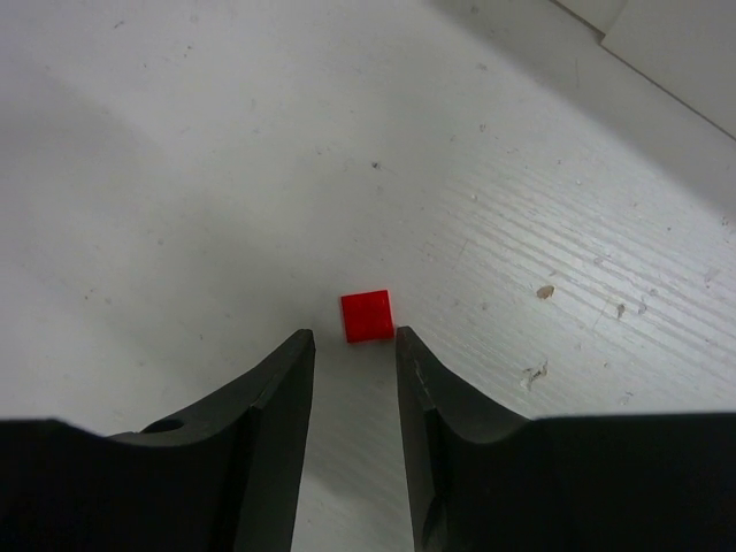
Tell me if the spot at pixel (492, 412) is beyond 11 cm from the camera. Write 1 for yes and 0 for no.
0
How much distance separates the camera from the spot at pixel (270, 275)?
The spot at pixel (270, 275) lies at roughly 15.8 cm from the camera.
Between the spot at pixel (449, 153) and the spot at pixel (96, 365), how far is it?
The distance separating the spot at pixel (96, 365) and the spot at pixel (449, 153) is roughly 14.6 cm.
What's the z-distance of the spot at pixel (96, 365) from the camera?
Seen from the camera, the spot at pixel (96, 365) lies at a depth of 16.3 cm.
What's the distance from my viewpoint to the spot at pixel (267, 204)?
Along the camera's viewing axis, the spot at pixel (267, 204) is 15.9 cm out.
Depth estimate for the spot at pixel (449, 153), please.
Looking through the camera, the spot at pixel (449, 153) is about 15.3 cm away.
